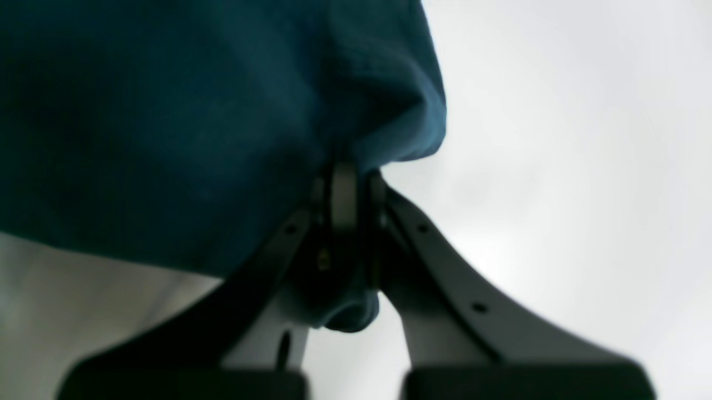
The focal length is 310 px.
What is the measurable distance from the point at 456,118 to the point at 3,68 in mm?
211

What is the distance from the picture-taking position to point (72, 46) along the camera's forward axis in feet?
0.408

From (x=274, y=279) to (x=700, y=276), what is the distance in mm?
316

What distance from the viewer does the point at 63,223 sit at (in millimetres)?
129

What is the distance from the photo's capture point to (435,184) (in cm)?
17.9

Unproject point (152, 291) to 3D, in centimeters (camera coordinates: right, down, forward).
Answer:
(-9.9, 4.4, 14.7)

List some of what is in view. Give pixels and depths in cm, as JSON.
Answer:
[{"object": "cloth", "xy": [167, 110], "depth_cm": 13.2}]

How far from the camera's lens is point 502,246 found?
18.9 cm

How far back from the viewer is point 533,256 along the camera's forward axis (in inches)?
7.64

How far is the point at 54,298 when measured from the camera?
0.462 feet

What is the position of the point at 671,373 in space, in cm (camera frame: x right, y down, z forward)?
(23.4, 12.9, 22.1)

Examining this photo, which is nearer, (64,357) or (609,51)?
(64,357)

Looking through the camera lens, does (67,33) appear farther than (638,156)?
No

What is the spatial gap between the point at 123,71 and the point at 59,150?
1.68 inches

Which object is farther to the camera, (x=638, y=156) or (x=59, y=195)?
(x=638, y=156)

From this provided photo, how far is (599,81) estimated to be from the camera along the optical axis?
196mm

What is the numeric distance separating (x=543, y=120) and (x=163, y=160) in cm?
21.1

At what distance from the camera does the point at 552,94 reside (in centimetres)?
19.0
